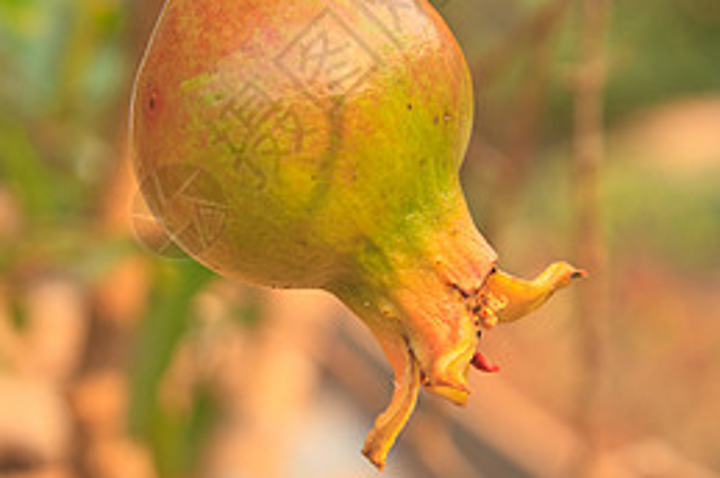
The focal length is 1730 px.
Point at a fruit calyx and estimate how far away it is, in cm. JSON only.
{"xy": [446, 326], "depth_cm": 32.5}
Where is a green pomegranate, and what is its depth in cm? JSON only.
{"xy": [326, 154], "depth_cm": 30.4}
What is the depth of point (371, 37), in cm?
30.8
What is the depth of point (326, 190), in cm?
30.7
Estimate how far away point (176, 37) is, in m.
0.315
